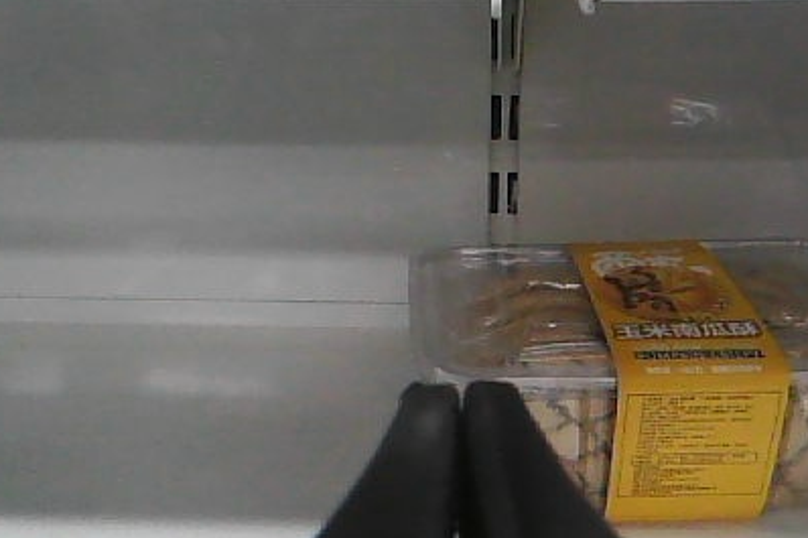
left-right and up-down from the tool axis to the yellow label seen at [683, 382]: 10 cm to the right / 15 cm down
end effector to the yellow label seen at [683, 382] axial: 26 cm
